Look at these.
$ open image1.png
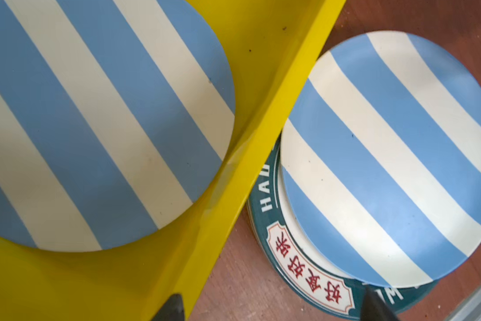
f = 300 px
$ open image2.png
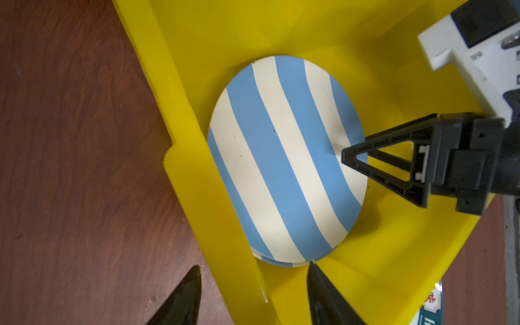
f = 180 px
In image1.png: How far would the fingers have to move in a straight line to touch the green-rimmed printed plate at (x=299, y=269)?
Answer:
0.152 m.
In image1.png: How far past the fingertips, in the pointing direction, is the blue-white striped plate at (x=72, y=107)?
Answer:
0.140 m.
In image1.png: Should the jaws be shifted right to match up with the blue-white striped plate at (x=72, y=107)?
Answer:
No.
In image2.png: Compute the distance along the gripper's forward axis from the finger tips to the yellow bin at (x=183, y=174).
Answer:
0.007 m.
